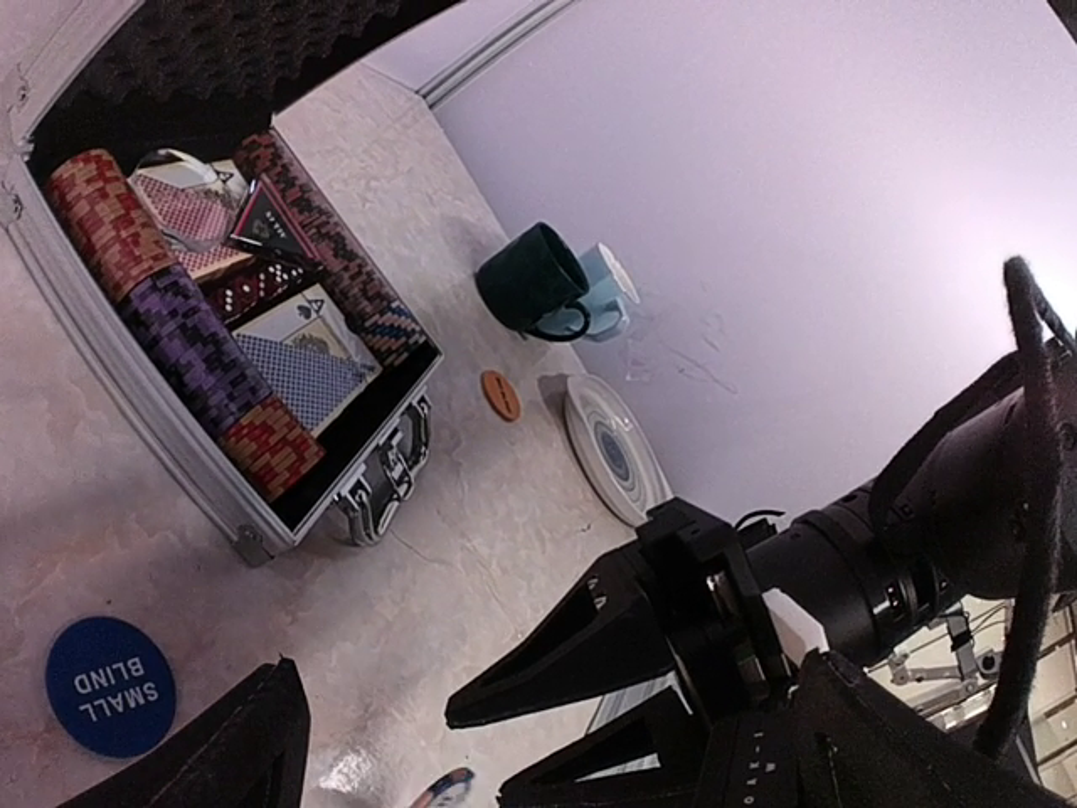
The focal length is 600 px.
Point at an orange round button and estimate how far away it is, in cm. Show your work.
Location: (500, 394)
Edge pixels: (484, 371), (518, 418)
Apparent span = √((518 − 484)² + (418 − 371)²) = 58 px
Actual span ≈ 5.1 cm
Distance = focal length × actual span / apparent span = 600 × 5.1 / 58 = 52.8 cm
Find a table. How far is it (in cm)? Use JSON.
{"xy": [404, 615], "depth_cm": 28.9}
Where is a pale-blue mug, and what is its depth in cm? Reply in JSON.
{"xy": [606, 290], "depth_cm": 62.1}
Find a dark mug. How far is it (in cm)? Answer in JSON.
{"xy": [527, 283], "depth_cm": 57.8}
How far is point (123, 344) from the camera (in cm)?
18.7
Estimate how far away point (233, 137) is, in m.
0.294
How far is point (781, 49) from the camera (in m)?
0.671
